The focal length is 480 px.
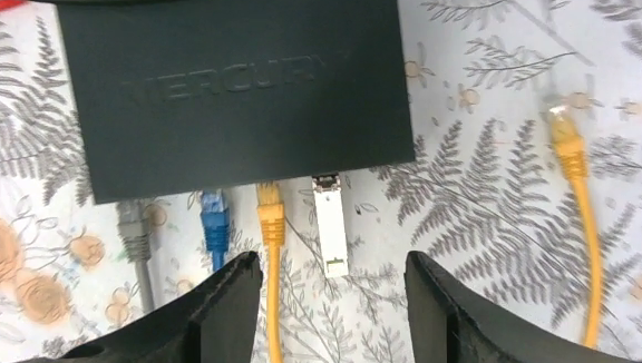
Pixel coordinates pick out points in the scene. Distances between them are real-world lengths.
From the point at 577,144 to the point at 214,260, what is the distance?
0.638 ft

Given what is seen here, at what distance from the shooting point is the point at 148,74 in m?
0.23

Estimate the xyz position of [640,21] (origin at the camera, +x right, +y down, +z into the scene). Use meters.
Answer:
(0.162, -0.081, 0.241)

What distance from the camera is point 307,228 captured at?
26.1cm

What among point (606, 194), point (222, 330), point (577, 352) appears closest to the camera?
point (577, 352)

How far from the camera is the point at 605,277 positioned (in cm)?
25.5

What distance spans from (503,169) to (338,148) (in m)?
0.09

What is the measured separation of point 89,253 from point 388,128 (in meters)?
0.18

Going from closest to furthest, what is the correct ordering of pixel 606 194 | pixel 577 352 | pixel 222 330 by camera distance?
pixel 577 352, pixel 222 330, pixel 606 194

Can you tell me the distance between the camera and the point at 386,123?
0.23m

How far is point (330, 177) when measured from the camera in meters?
0.24

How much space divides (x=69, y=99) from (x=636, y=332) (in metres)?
0.33

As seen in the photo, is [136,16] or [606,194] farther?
[606,194]

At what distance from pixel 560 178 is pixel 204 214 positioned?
0.19 meters

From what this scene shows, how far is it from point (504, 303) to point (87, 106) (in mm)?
237

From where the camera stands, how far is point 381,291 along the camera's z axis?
0.858 feet

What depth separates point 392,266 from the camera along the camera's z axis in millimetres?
260

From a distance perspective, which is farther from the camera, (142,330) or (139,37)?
(139,37)

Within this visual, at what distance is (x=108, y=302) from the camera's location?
0.27m

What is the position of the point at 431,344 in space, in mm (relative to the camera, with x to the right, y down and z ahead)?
(24, 36, 103)

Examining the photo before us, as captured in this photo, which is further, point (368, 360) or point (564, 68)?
point (368, 360)

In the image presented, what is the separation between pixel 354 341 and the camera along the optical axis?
0.27 meters

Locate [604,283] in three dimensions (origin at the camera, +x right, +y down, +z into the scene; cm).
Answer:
(15.5, 5.6, 25.5)
